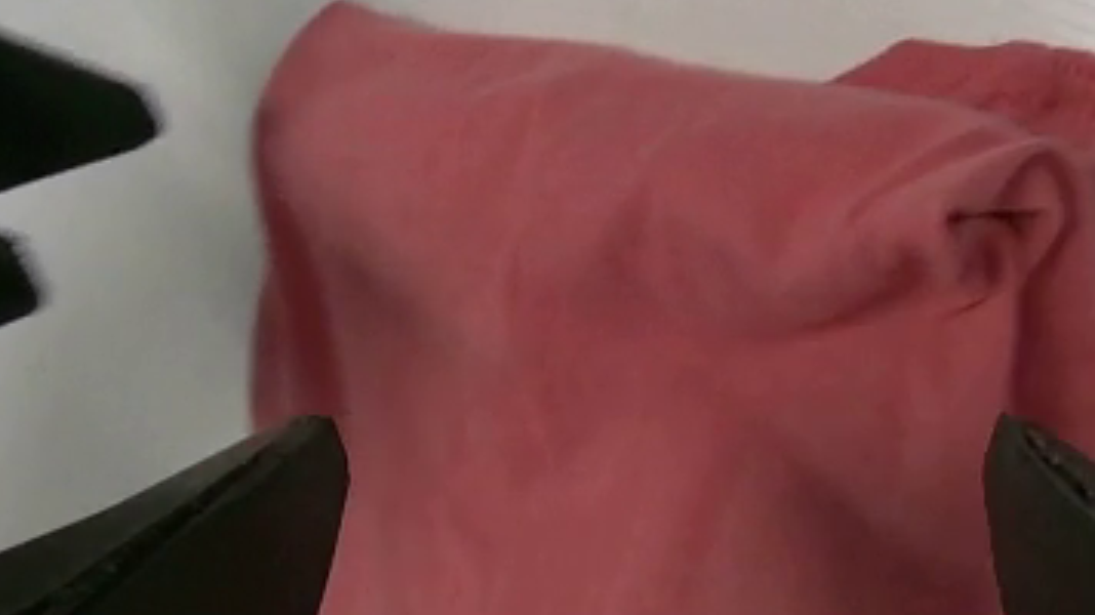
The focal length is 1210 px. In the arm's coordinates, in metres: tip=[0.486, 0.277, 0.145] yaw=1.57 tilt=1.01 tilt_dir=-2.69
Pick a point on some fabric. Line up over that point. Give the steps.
Fabric: pixel (668, 339)
Spot straight below the gripper: (889, 405)
Error right in the image ~ -0.047 m
Error up in the image ~ 0.010 m
Image right, in the arm's axes = (cos(yaw), sin(yaw)) = (cos(1.57), sin(1.57)) = (0.001, 1.000)
Image up, in the arm's axes = (-sin(yaw), cos(yaw)) = (-1.000, 0.001)
Move = error right * image right + error up * image up = -0.047 * (0.001, 1.000) + 0.010 * (-1.000, 0.001) = (-0.010, -0.047) m
Goal = tip + move = (0.486, 0.277) + (-0.010, -0.047) = (0.476, 0.230) m
Length of the move = sqrt((-0.010)**2 + (-0.047)**2) = 0.048 m
Lined up before moving (within 0.02 m)? 0.048 >= 0.02, so no
